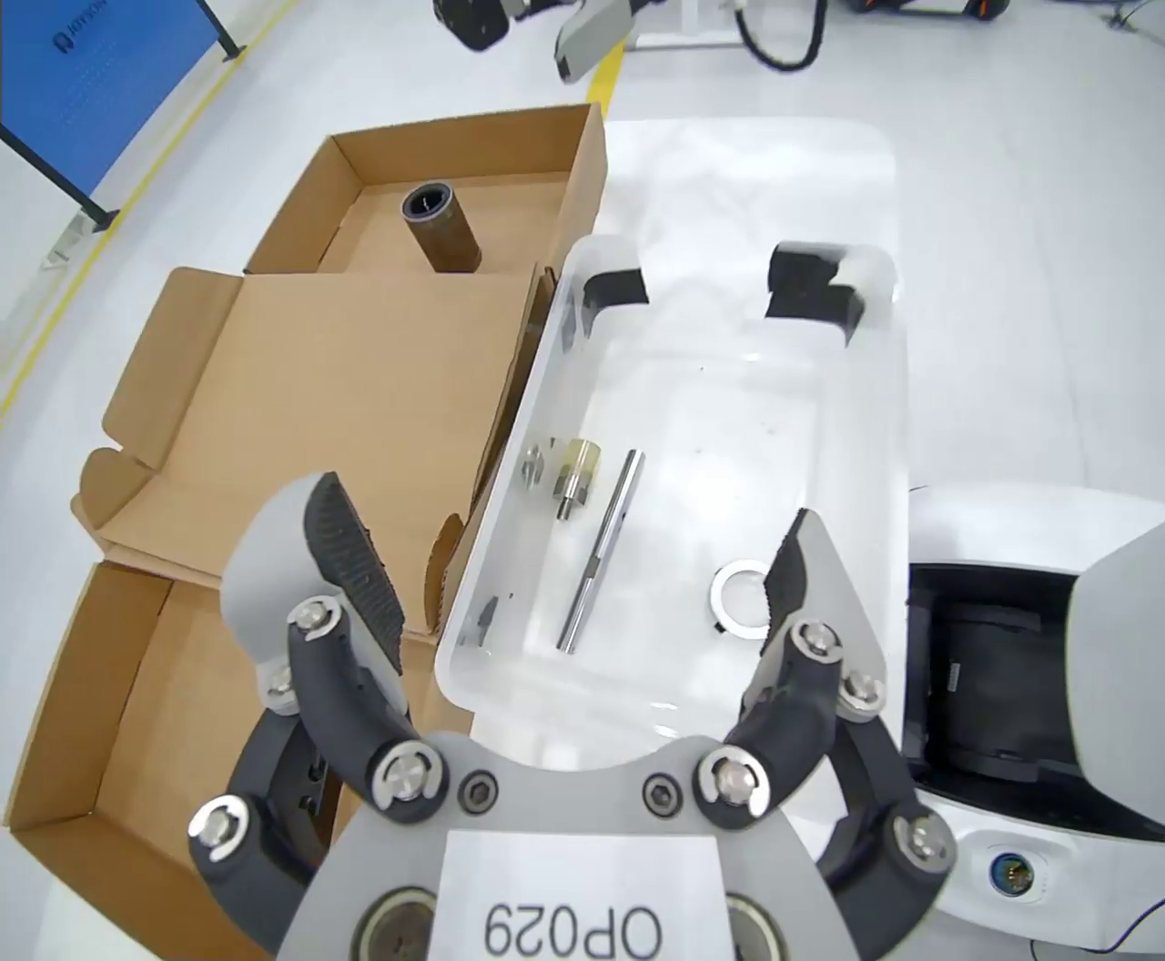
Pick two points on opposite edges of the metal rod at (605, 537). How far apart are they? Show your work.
Real span: about 15.3 cm
Edges: (564, 652), (638, 451)
Span in the image = sqrt((638 - 564)^2 + (652 - 451)^2) = 214 px
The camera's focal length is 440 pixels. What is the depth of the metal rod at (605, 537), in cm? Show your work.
Distance = focal length * real span / span in the image = 440 * 15.3 / 214 = 31.5 cm
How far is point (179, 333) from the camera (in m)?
0.37
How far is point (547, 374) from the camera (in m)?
0.27
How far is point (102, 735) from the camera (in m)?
0.32
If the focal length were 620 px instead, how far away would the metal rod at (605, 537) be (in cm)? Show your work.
Distance = focal length * real span / span in the image = 620 * 15.3 / 214 = 44.3 cm
